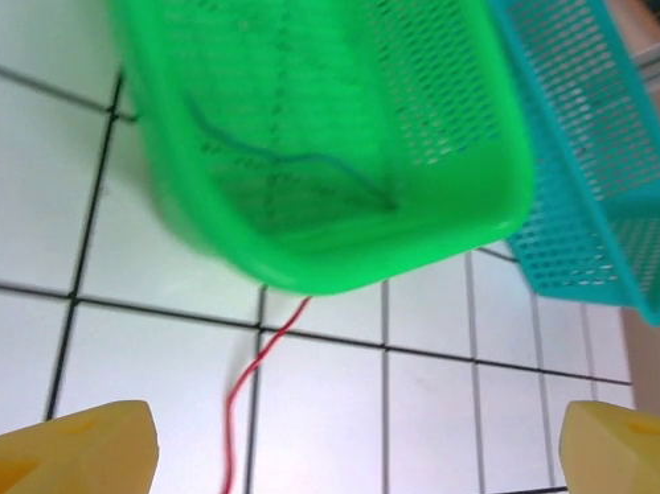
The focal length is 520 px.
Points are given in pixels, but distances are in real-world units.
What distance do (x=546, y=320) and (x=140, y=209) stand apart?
0.40 metres

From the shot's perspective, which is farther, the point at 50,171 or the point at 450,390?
the point at 450,390

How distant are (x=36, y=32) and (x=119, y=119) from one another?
5.6 cm

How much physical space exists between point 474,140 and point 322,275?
20.5 centimetres

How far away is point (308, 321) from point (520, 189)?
0.16 m

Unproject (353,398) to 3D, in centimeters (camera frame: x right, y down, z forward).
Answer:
(1.5, 9.6, 33.3)

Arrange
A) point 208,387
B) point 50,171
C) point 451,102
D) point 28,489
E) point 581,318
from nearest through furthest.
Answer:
point 28,489 < point 50,171 < point 208,387 < point 451,102 < point 581,318

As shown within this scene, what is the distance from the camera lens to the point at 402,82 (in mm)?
396

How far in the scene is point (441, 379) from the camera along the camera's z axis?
38.8 cm

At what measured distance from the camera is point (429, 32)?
1.245 ft

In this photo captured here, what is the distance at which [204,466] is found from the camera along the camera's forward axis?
0.26 metres

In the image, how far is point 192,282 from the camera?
0.28 meters

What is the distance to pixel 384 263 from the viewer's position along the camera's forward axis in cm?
23.9

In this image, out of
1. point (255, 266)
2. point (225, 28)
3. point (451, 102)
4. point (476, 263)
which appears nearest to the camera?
point (255, 266)

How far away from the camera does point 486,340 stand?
434mm

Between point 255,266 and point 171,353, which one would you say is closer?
point 255,266

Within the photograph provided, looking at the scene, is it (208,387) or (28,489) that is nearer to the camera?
(28,489)

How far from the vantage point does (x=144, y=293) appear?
266 millimetres

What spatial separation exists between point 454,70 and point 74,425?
13.86 inches

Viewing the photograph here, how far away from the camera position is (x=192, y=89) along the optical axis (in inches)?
12.11

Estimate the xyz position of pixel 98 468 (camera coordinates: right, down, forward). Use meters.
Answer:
(-0.034, 0.033, 0.078)

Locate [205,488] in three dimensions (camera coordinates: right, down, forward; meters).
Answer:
(-0.061, 0.119, 0.262)

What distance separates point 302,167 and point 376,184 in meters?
0.07
